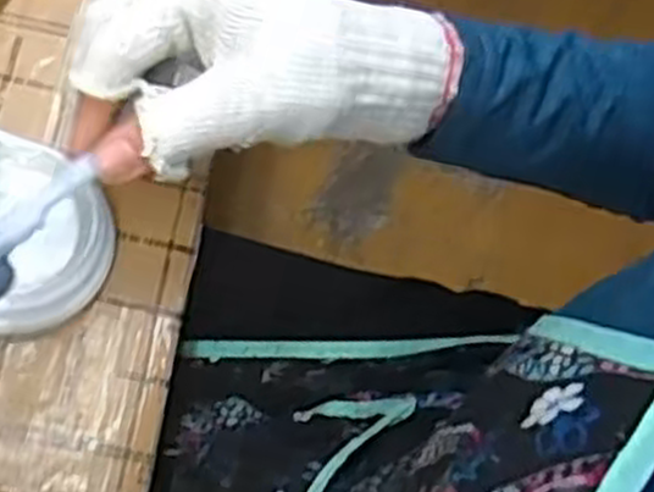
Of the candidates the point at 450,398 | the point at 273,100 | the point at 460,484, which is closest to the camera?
the point at 460,484

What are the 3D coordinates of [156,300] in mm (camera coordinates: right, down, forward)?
(-76, 25, 428)

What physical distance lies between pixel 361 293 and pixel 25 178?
0.271 meters

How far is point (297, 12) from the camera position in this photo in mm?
346

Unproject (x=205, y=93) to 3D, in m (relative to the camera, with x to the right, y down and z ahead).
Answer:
(-0.043, -0.054, 0.334)

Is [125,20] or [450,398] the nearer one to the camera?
[125,20]

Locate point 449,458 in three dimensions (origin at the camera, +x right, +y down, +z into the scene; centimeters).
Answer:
(3.2, 5.7, 27.3)

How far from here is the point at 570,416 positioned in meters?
0.248

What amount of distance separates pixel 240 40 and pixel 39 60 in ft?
0.511

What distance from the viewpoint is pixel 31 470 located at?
389mm

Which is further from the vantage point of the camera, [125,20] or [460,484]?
[125,20]

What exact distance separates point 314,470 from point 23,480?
12.7cm

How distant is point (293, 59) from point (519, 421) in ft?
0.479

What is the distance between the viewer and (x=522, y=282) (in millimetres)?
614

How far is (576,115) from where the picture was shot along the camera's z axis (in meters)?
0.391

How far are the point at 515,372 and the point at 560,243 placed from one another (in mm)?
331

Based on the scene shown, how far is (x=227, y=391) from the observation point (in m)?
0.511

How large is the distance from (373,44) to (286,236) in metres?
0.265

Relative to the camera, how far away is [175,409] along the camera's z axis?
0.515 metres

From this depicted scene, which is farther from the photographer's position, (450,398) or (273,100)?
(450,398)

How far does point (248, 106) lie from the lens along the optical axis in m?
0.331

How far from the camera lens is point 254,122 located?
33.5 cm

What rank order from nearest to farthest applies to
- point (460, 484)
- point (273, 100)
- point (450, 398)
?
point (460, 484)
point (273, 100)
point (450, 398)
